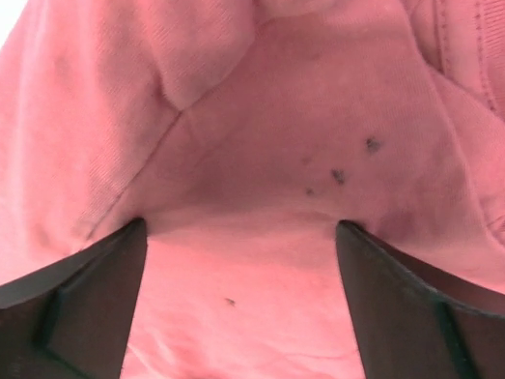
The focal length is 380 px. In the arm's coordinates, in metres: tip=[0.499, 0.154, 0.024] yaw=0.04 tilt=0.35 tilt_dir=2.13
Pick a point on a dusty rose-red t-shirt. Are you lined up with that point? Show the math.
Dusty rose-red t-shirt: at (246, 99)
Spot straight below the gripper: (240, 230)
Offset right in the image ~ 0.002 m
Offset up in the image ~ 0.054 m
Image right, in the arm's axes = (cos(yaw), sin(yaw)) = (cos(0.04), sin(0.04)) = (0.999, 0.040)
Image up, in the arm's axes = (-sin(yaw), cos(yaw)) = (-0.040, 0.999)
Move = offset right * image right + offset up * image up = 0.002 * (0.999, 0.040) + 0.054 * (-0.040, 0.999) = (0.000, 0.054) m
New position = tip + move = (0.499, 0.154) + (0.000, 0.054) = (0.499, 0.208) m
Length of the move = sqrt(0.000**2 + 0.054**2) = 0.054 m
Lined up (within 0.02 m)? 0.054 >= 0.02, so no
